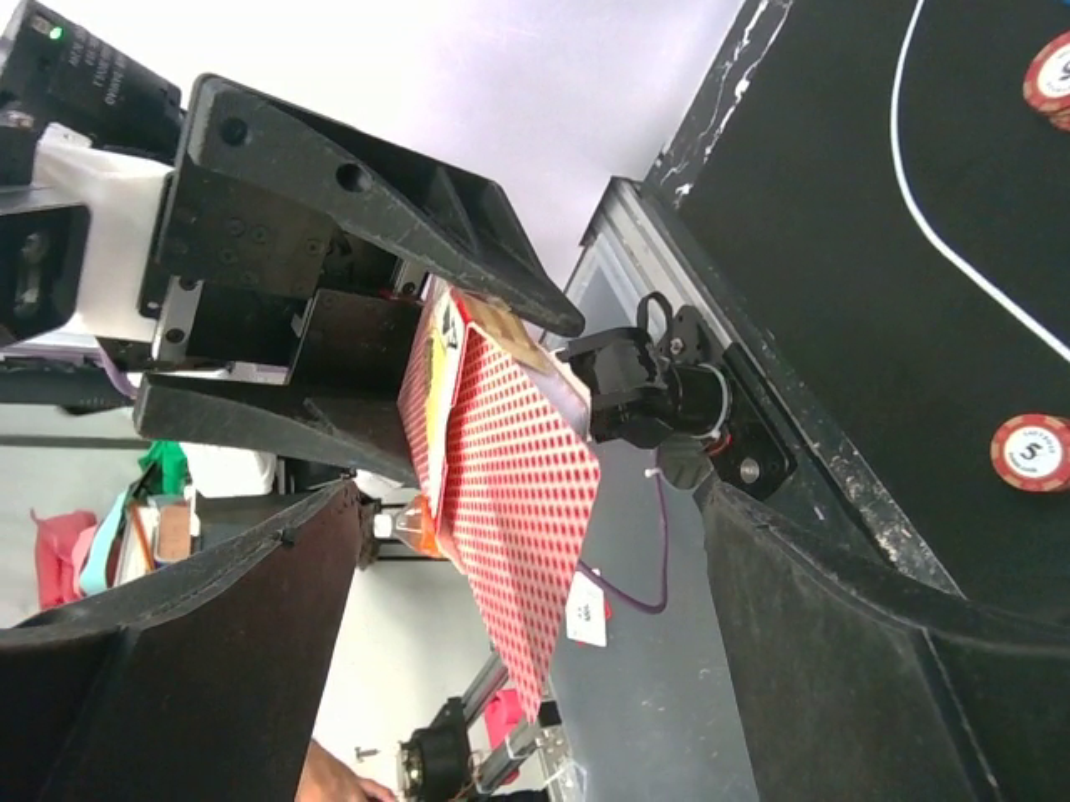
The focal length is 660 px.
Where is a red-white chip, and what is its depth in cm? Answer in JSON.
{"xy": [1030, 443], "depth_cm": 33.6}
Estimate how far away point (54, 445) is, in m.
2.74
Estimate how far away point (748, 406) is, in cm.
54.4
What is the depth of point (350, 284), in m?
0.23
